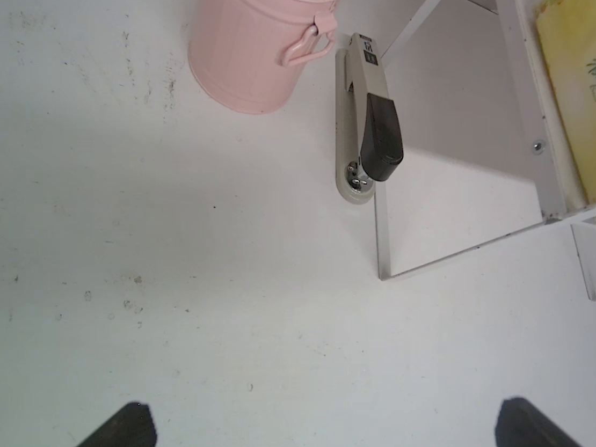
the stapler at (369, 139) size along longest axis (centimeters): 14
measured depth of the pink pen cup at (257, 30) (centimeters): 23
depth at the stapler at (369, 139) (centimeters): 28
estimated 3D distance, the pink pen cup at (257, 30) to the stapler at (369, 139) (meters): 0.11
